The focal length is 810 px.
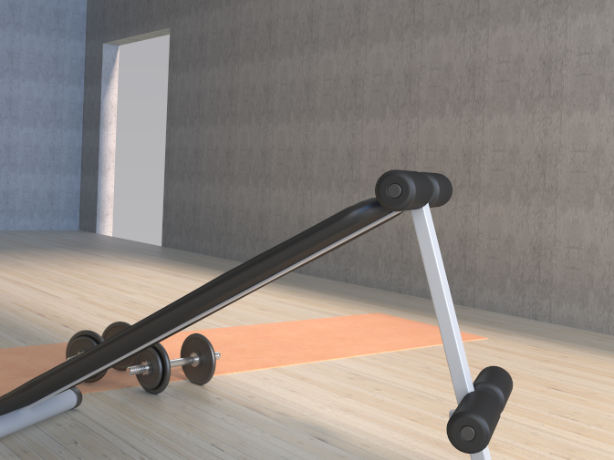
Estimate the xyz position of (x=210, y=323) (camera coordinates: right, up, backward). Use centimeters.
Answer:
(-46, -45, -386)

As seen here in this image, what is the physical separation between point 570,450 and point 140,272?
3795 mm

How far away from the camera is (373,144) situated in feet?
17.7

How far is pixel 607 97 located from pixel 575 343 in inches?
49.3

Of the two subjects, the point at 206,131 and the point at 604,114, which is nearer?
the point at 604,114

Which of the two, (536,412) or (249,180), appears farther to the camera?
(249,180)

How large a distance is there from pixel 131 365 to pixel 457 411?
1.55 metres

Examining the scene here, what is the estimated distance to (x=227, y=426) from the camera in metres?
2.33

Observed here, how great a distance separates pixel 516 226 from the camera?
454 cm

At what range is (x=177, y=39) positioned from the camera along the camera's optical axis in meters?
7.33

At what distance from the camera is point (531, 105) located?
176 inches

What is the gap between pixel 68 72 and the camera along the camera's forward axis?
8782mm

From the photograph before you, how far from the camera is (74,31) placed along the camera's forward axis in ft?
28.8

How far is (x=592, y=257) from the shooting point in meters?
4.20

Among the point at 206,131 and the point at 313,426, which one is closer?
the point at 313,426

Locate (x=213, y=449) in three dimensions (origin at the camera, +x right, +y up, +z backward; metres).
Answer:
(-0.25, -0.58, -2.13)

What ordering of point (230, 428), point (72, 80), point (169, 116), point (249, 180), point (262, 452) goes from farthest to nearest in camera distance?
point (72, 80) → point (169, 116) → point (249, 180) → point (230, 428) → point (262, 452)

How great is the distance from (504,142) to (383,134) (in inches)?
37.4

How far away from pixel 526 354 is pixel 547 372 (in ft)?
1.01

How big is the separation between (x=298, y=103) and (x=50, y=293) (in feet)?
7.93

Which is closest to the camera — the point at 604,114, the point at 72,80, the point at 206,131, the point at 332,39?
the point at 604,114

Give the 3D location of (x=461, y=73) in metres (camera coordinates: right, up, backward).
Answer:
(0.91, 0.93, -4.82)

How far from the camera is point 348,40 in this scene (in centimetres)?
557
